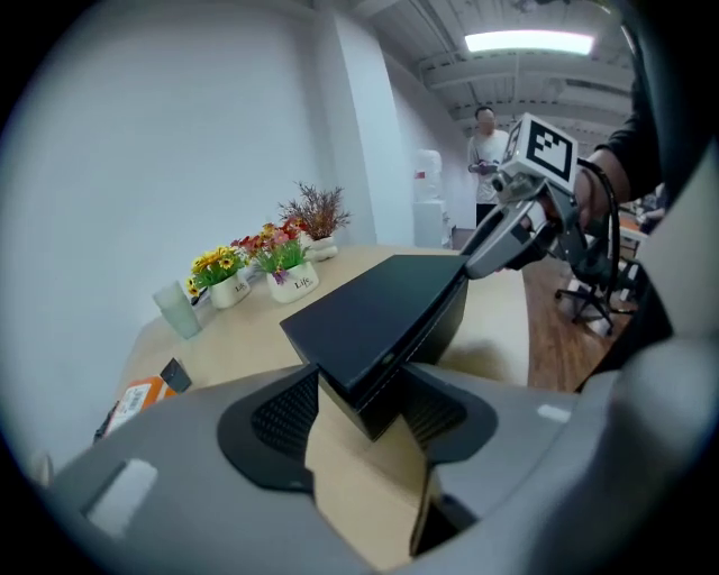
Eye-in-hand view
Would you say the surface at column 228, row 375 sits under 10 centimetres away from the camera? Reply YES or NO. NO
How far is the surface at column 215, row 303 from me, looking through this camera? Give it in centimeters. 40.6
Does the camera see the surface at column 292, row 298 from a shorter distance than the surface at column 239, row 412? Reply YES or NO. NO
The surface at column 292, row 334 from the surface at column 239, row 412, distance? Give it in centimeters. 7.6
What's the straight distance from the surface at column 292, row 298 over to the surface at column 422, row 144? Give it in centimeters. 246.1
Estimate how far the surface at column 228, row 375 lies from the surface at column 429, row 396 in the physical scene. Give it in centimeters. 29.7
